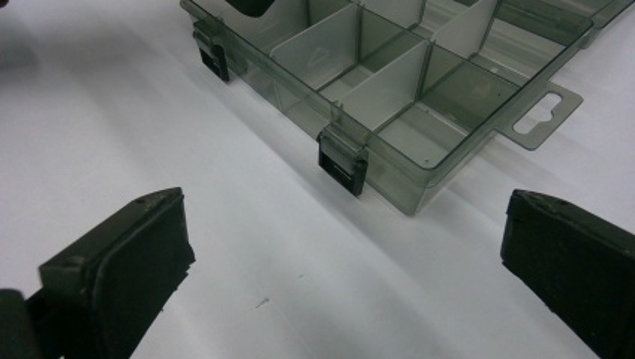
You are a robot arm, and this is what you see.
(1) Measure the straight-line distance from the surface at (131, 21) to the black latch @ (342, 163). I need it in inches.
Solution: 9.2 in
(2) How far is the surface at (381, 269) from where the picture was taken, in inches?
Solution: 5.5 in
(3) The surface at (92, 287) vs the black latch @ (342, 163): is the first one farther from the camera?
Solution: no
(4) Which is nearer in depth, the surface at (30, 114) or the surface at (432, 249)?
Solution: the surface at (432, 249)
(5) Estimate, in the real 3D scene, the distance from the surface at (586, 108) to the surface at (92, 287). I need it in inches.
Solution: 9.3 in
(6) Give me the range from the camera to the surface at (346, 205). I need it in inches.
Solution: 6.2 in
